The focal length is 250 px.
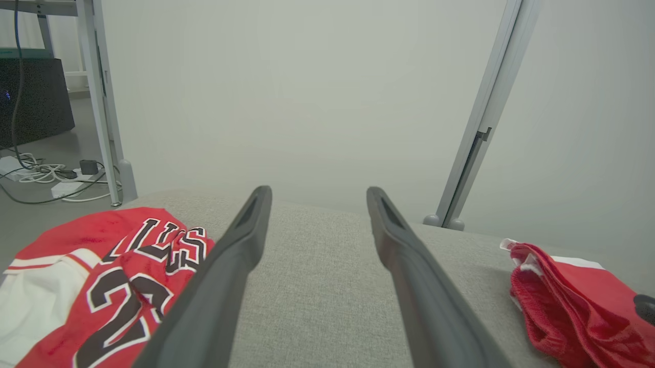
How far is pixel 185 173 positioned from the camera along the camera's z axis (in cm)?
74.4

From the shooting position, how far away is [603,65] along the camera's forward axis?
0.514m

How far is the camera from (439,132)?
613 mm

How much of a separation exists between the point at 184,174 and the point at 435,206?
735 millimetres

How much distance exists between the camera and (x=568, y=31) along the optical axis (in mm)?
501

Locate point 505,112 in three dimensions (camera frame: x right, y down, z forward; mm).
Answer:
(413, -154, 579)

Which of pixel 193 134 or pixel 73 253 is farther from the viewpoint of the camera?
pixel 193 134

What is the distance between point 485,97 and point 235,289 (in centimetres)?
67.3

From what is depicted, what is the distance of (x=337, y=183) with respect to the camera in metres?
0.696

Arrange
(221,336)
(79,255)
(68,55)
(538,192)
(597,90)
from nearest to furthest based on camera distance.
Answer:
(221,336) < (79,255) < (597,90) < (538,192) < (68,55)

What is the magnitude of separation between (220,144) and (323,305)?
0.584m

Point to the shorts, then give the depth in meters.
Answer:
(562, 297), 0.207 meters

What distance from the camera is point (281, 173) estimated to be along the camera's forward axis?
2.319 ft

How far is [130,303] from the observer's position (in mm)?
179

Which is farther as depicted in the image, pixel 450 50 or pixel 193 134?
pixel 193 134

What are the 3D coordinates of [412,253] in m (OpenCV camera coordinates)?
(0.025, 0.022, 0.074)

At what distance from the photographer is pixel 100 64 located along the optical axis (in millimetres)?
689

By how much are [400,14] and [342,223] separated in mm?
466

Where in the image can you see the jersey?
(106,259)
